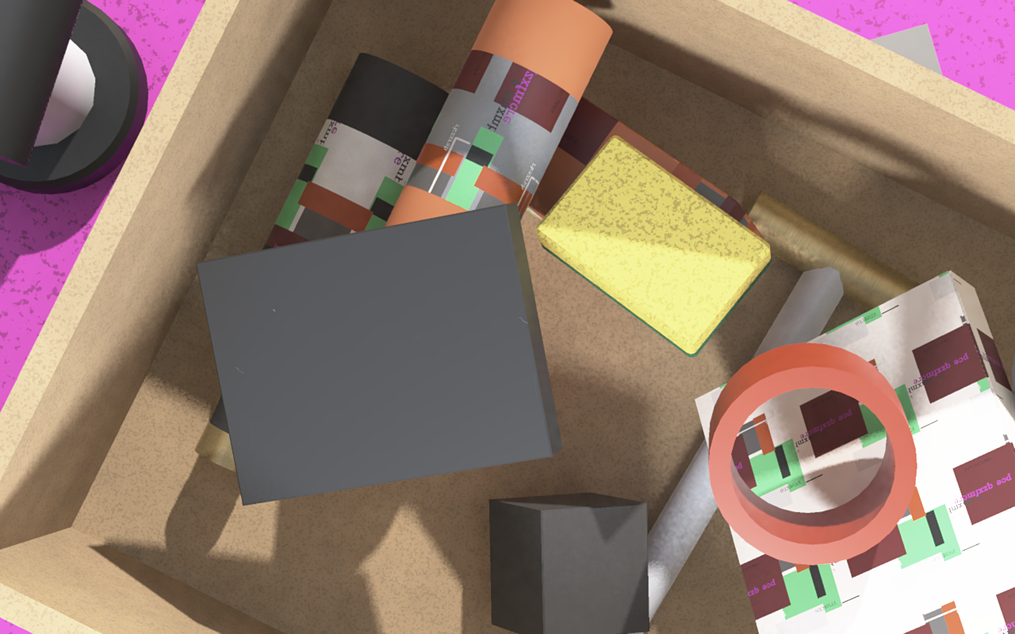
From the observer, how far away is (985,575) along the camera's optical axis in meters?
0.920

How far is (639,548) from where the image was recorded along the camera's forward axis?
1.024 meters

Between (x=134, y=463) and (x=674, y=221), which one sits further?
(x=134, y=463)

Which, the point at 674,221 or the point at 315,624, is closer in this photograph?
the point at 674,221

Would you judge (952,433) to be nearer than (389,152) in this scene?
Yes

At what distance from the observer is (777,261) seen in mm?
1091

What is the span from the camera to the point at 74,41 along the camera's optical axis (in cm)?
106.6

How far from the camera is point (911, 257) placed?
1091 millimetres

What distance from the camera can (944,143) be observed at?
94.2cm

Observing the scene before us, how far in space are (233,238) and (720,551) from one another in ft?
1.051

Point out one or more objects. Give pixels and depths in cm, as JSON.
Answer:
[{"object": "box", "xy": [381, 356], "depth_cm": 93.0}]

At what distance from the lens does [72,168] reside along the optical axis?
3.489 ft

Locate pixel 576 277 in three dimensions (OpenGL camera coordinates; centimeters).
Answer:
(3.8, 2.2, -109.2)

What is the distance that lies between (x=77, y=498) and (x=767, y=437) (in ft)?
1.221

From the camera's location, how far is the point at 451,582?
1086 millimetres

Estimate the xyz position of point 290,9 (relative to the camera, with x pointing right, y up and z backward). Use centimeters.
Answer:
(-11.0, 15.6, -99.8)

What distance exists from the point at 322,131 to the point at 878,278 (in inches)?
12.20

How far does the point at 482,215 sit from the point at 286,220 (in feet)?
0.549
